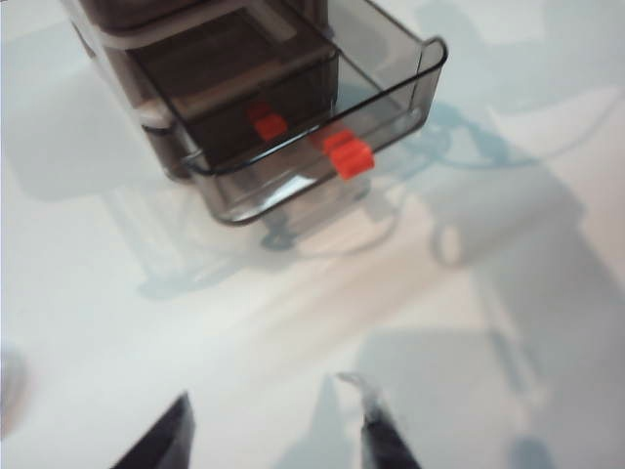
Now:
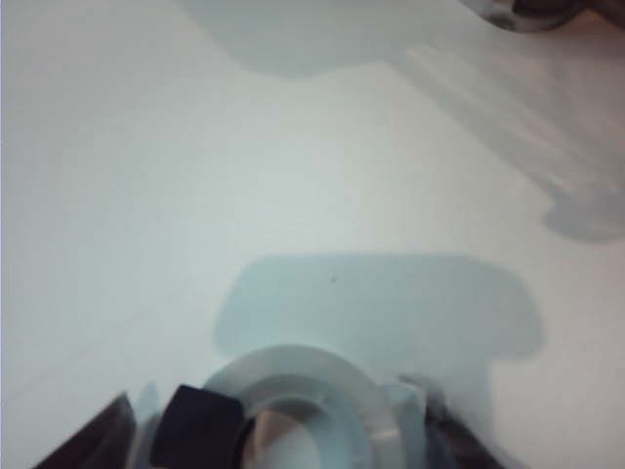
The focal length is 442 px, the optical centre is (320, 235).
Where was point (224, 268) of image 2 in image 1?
out of view
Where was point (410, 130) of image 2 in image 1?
[93, 233]
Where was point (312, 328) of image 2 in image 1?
out of view
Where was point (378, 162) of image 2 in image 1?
[68, 251]
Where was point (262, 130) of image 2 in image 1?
[16, 229]
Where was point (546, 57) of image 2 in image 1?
[185, 195]
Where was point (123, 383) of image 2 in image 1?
out of view
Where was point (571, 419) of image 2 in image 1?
[97, 385]
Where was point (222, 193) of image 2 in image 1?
out of view
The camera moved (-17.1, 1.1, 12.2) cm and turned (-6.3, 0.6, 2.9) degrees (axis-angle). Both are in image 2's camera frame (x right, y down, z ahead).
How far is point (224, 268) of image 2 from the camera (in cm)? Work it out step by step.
Same point in image 1: out of view, so can't triangulate
Depth: about 12.8 cm
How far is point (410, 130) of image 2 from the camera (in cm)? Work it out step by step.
Same point in image 1: (93, 233)
Lens distortion: small
Corrected for the turn = (93, 233) rotated by (6.3, -0.6, -2.9) degrees = (85, 196)
Shift in x = 85 - 410 = -325 px
Pixels from centre = 85 - 320 = -235 px
Depth = (focal length * move right - pixels from centre * move ahead) / shift = (442 * (-17.1) - (-235) * 12.2) / (-325) = (-7558.2 - (-2867)) / (-325) = -4691.2 / (-325) = 14.4 cm
